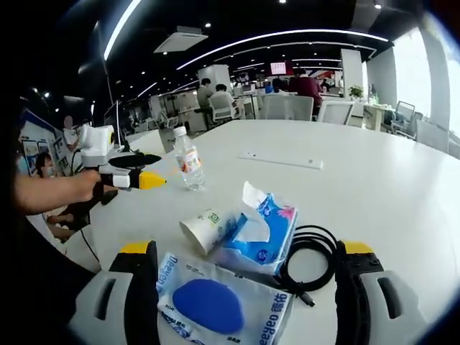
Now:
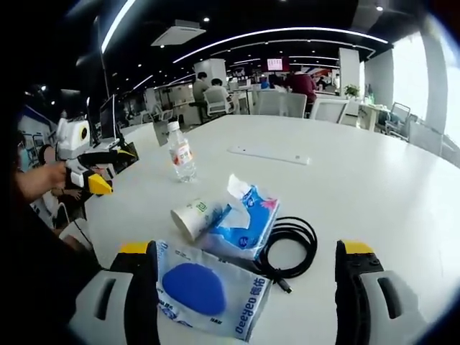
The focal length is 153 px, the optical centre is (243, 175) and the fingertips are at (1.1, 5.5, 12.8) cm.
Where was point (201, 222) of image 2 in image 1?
[214, 234]
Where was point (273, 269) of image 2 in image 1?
[295, 283]
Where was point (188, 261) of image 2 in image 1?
[201, 277]
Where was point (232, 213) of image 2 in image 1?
[249, 225]
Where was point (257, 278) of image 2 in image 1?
[278, 293]
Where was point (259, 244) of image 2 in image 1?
[279, 257]
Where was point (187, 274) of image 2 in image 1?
[201, 290]
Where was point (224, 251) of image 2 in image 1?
[241, 266]
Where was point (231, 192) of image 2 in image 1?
[246, 201]
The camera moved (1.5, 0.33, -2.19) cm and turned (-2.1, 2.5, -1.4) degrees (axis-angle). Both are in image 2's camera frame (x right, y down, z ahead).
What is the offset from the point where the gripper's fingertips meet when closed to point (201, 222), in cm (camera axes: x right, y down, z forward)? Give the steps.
In image 1: (214, 234)
Lens distortion: small
With the camera's turn undone = (214, 234) rotated by (2.1, -2.5, 1.4) degrees = (206, 227)
Disparity in x = 206 − 201 = 5 px, too small to triangulate
Depth by eye ≈ 25.2 cm
Right of the camera ≈ -7.4 cm
Down from the camera ≈ 8.3 cm
From the fingertips = (right, down, depth) − fingertips = (-7.4, 8.3, 25.2) − (1.1, 5.5, 12.8) = (-8.5, 2.8, 12.4) cm
Would the fingertips close on that exact spot? no
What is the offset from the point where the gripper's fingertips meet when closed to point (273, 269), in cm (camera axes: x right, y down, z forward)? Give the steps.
In image 1: (295, 283)
Lens distortion: too large to triangulate
Depth by eye ≈ 19.5 cm
Right of the camera ≈ 4.5 cm
Down from the camera ≈ 14.3 cm
From the fingertips = (right, down, depth) − fingertips = (4.5, 14.3, 19.5) − (1.1, 5.5, 12.8) = (3.4, 8.8, 6.7) cm
Would the fingertips close on that exact spot? no
